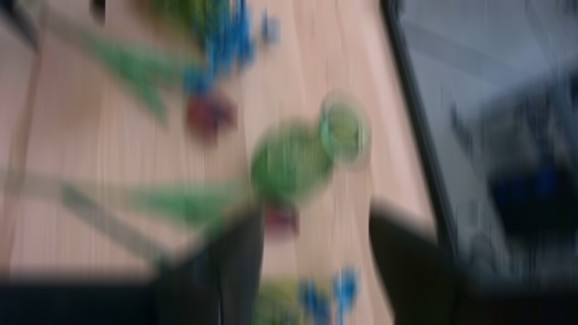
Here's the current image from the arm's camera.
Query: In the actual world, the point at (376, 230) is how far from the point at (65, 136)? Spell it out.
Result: Eleven inches.
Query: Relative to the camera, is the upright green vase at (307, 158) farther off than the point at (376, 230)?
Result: Yes.
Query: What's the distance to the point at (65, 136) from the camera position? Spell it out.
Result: Ten inches.
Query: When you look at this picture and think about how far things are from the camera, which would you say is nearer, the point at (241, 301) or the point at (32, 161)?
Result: The point at (241, 301).
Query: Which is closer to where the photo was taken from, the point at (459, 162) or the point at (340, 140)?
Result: The point at (340, 140).
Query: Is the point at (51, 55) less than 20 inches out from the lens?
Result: Yes.
